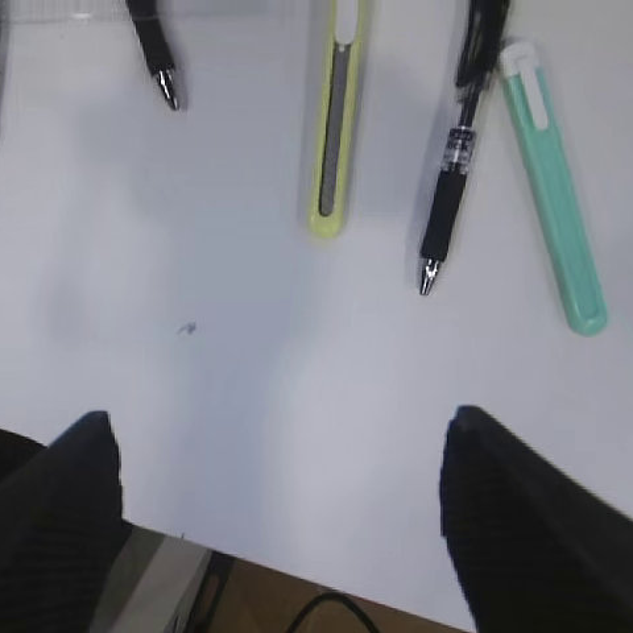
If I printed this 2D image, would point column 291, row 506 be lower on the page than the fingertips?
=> Yes.
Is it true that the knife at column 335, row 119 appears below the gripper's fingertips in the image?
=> No.
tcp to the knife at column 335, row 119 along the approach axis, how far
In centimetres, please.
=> Still 18.2 centimetres.
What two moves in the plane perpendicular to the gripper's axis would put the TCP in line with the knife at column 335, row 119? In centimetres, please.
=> Move 2.9 centimetres right and 2.6 centimetres up.
